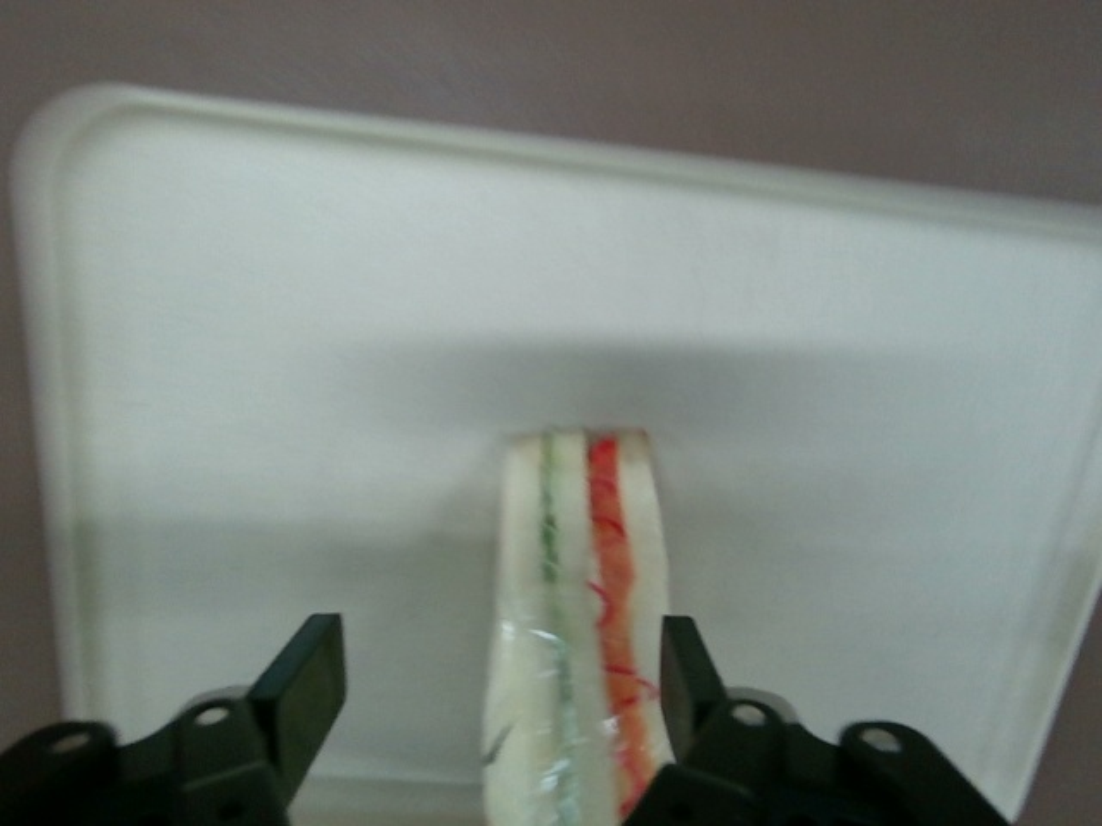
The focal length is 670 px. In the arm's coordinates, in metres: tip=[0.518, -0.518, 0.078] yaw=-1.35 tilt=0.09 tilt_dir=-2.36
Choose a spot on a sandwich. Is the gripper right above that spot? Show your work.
Sandwich: pixel (582, 585)
Going straight down, the gripper lands at: (509, 538)
Offset right in the picture ≈ 0.023 m
Offset up in the picture ≈ -0.008 m
Picture right, in the arm's axes = (cos(yaw), sin(yaw)) = (cos(-1.35), sin(-1.35)) = (0.219, -0.976)
Picture up, in the arm's axes = (-sin(yaw), cos(yaw)) = (0.976, 0.219)
Move = offset right × picture right + offset up × picture up = 0.023 × (0.219, -0.976) + (-0.008) × (0.976, 0.219) = (-0.003, -0.024) m
New position = tip + move = (0.518, -0.518) + (-0.003, -0.024) = (0.515, -0.542) m
Distance to move = √((-0.003)² + (-0.024)²) = 0.024 m
Lined up (within 0.02 m)? 0.024 ≥ 0.02, so no
